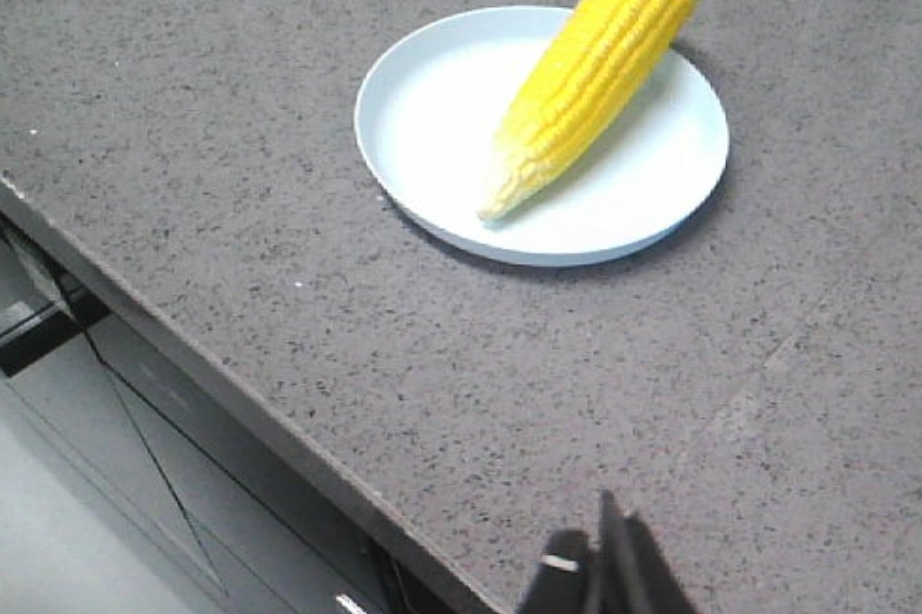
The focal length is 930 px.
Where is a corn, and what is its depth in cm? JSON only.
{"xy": [624, 23], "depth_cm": 45.4}
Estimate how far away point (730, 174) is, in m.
0.481
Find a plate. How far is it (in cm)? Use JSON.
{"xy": [435, 95], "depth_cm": 49.0}
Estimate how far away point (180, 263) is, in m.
0.411
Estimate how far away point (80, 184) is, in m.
0.434
